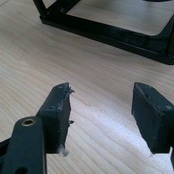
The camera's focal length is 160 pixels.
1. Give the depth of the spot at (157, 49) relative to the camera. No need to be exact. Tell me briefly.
The estimated depth of the spot at (157, 49) from the camera is 20 centimetres.
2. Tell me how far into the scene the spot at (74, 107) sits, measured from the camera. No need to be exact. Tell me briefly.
The camera sees the spot at (74, 107) at a depth of 20 centimetres.
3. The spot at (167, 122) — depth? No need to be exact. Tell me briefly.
From where the picture was taken, the spot at (167, 122) is about 7 centimetres away.
